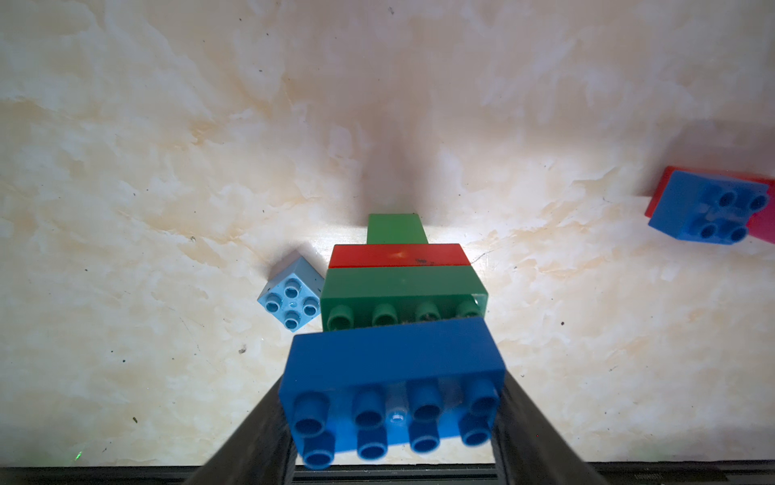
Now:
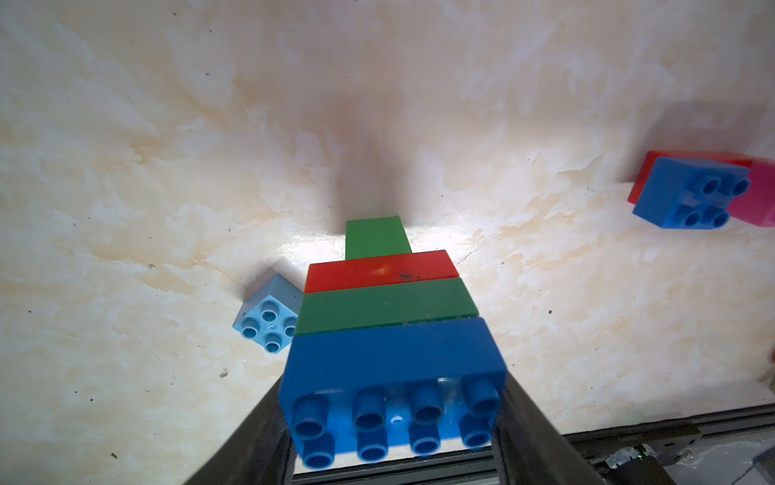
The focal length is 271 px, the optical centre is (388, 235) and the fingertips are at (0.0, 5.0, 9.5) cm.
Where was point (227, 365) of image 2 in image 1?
[246, 342]
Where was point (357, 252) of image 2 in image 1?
[378, 239]
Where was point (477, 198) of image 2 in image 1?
[493, 200]
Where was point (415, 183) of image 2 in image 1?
[434, 181]
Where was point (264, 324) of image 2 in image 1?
[286, 301]
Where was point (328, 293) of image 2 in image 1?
[349, 269]
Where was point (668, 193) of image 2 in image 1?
[684, 205]
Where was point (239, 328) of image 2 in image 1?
[263, 302]
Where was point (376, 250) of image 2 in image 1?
[395, 239]
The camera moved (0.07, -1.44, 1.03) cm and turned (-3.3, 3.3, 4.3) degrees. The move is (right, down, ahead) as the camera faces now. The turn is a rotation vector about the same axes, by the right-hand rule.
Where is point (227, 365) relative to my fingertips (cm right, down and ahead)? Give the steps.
In image 1: (246, 342)
Lens distortion: small
With the camera's turn undone = (246, 342) rotated by (3.3, -3.3, -4.3) degrees = (237, 338)
Disparity in y = 338 - 365 = -27 px
Pixels from centre = 338 - 235 = 103 px
Depth = (focal length * move down - pixels from centre * move ahead) / disparity = (271 * (-1.44) - 103 * 1.03) / (-27) = (-390.24 - 106.09) / (-27) = -496.33 / (-27) = 18.4 cm
Right of the camera: about -11.0 cm
Down from the camera: about 8.3 cm
From the fingertips = (right, down, depth) - fingertips = (-11.0, 8.3, 18.4) - (0.0, 5.0, 9.5) = (-11.0, 3.3, 8.9) cm
Is that point where the fingertips would close? no
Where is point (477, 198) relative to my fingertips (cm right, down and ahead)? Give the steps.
In image 1: (493, 200)
Lens distortion: small
With the camera's turn undone = (493, 200) rotated by (3.3, -3.3, -4.3) degrees = (473, 178)
Disparity in y = 178 - 198 = -20 px
Pixels from centre = 178 - 235 = -57 px
Depth = (focal length * move down - pixels from centre * move ahead) / disparity = (271 * (-1.44) - (-57) * 1.03) / (-20) = (-390.24 - (-58.71)) / (-20) = -331.53 / (-20) = 16.6 cm
Right of the camera: about 5.4 cm
Down from the camera: about -2.1 cm
From the fingertips = (right, down, depth) - fingertips = (5.4, -2.1, 16.6) - (0.0, 5.0, 9.5) = (5.4, -7.1, 7.1) cm
Is that point where the fingertips would close? no
